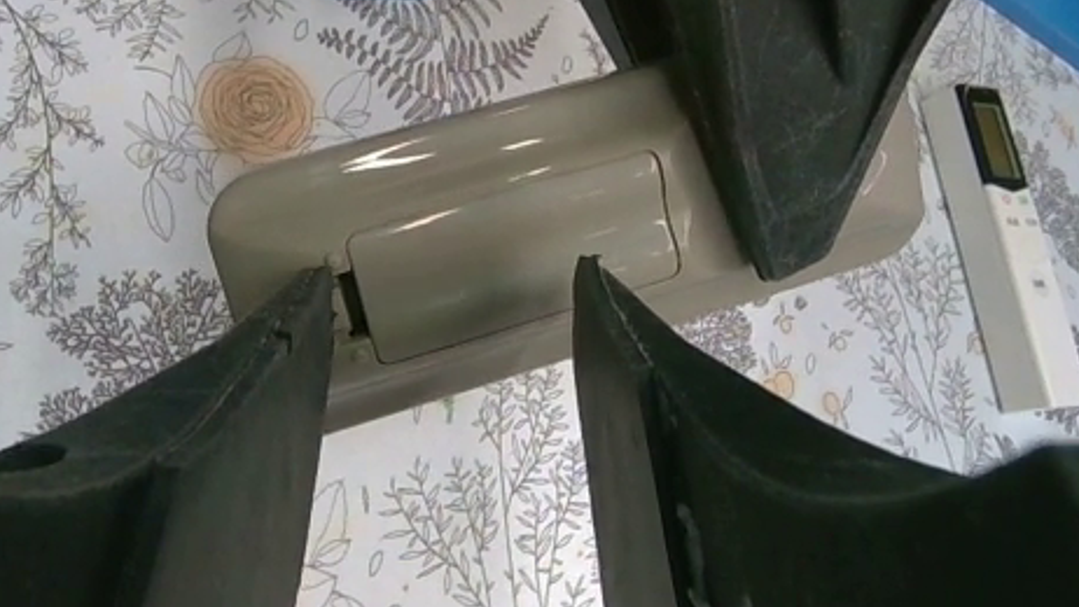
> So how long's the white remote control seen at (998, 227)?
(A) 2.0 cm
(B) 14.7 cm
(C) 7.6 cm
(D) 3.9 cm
B
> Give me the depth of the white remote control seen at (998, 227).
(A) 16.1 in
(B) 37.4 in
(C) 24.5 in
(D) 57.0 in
A
